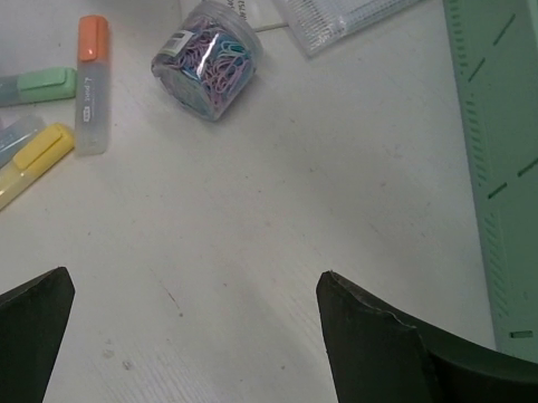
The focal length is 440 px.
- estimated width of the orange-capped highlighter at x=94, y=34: 0.024m.
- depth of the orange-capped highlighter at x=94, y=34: 0.339m.
